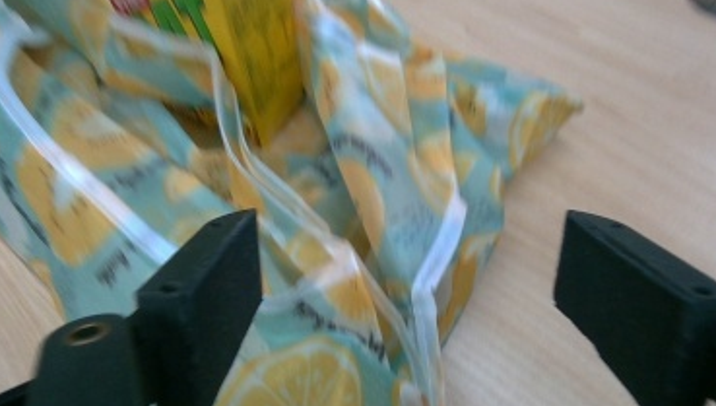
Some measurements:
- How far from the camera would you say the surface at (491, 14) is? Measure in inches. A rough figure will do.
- Approx. 11 inches.
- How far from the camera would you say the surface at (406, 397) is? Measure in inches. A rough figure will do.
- Approx. 5 inches.
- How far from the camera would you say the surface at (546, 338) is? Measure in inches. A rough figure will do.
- Approx. 7 inches.
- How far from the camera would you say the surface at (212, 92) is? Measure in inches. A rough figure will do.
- Approx. 8 inches.
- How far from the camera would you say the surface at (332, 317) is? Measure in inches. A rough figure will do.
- Approx. 5 inches.
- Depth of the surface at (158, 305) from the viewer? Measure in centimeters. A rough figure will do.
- Approx. 6 centimeters.
